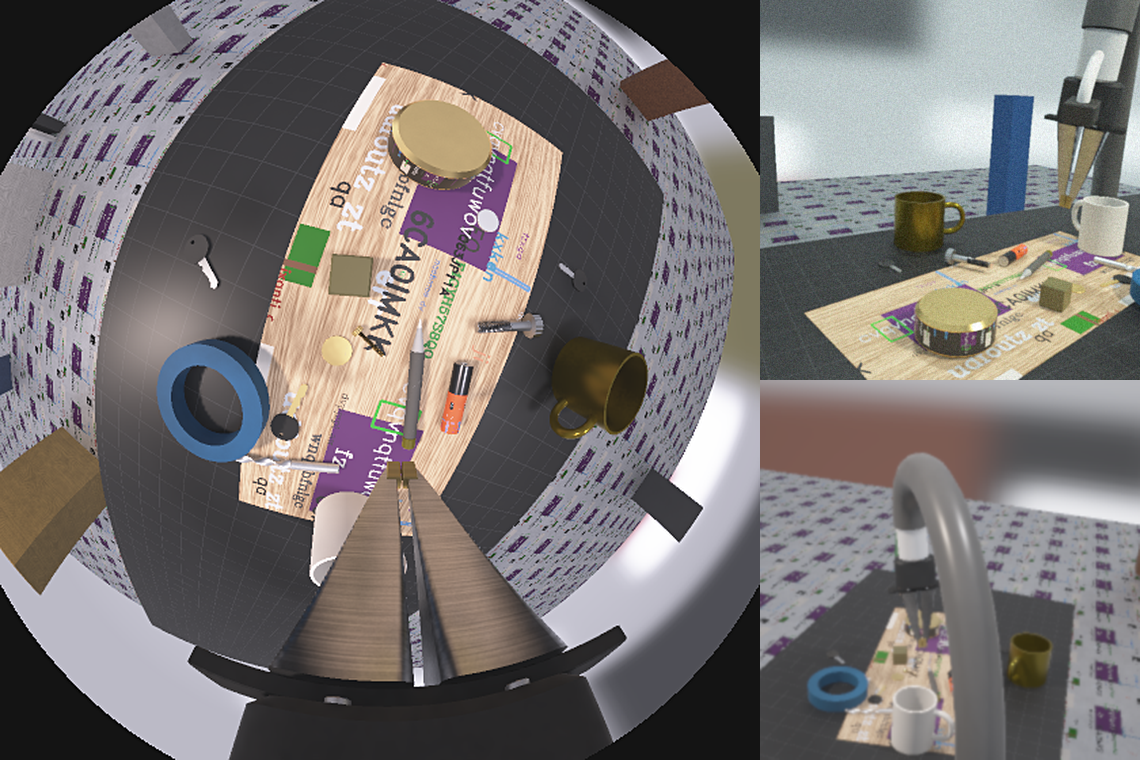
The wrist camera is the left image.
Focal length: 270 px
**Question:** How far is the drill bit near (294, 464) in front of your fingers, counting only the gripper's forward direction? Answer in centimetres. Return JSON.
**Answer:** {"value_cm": 8.4}

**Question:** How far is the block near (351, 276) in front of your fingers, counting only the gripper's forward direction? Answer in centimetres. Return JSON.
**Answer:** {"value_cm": 5.4}

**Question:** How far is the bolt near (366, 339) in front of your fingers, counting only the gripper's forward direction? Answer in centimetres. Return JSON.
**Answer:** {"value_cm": 8.4}

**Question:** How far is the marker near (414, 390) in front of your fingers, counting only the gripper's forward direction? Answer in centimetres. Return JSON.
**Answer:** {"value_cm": 8.7}

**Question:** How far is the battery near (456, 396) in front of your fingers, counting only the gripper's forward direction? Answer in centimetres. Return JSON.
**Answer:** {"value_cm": 8.8}

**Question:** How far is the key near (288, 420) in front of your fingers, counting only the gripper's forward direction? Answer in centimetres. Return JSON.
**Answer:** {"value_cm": 8.5}

